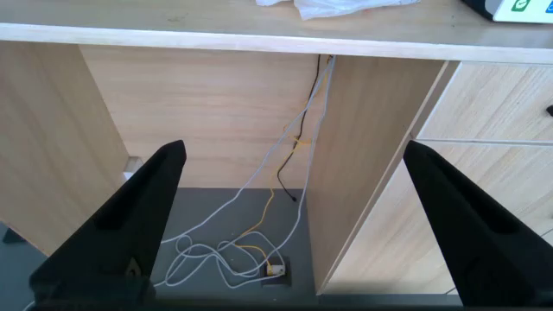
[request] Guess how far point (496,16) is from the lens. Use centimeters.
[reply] 35.1 cm
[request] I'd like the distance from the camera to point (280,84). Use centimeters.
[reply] 93.1 cm
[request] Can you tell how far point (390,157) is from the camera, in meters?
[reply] 0.506 m
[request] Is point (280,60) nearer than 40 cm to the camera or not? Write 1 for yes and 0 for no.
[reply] 0
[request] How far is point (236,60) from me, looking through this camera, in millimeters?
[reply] 869 mm
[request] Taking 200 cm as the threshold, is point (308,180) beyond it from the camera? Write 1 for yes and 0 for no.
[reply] 0
